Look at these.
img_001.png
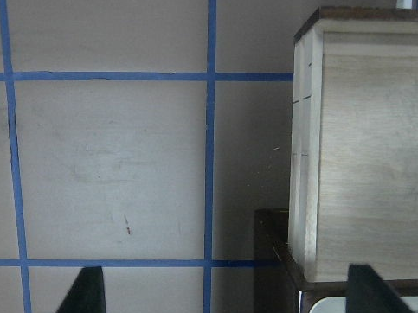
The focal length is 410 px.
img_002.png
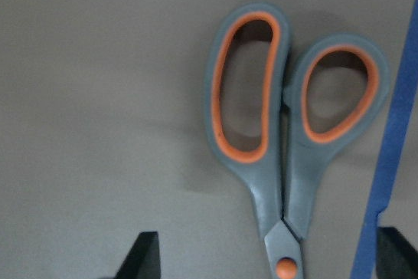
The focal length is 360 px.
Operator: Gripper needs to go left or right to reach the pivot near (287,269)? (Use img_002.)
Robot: right
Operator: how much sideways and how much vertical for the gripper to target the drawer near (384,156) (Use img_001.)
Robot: right: 15.9 centimeters, up: 0.6 centimeters
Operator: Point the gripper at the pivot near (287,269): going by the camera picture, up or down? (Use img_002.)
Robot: down
